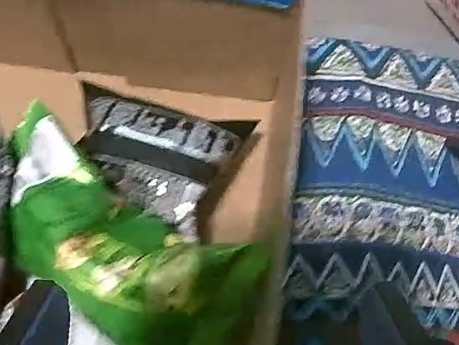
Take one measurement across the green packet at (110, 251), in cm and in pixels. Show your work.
Real size ~ 11.2 cm
Endpoints: (12, 188), (237, 333)
Size in pixels = sqrt((237 - 12)**2 + (333 - 188)**2) = 268 px
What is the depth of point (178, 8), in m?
0.241
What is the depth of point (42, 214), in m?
0.196
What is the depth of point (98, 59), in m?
0.299
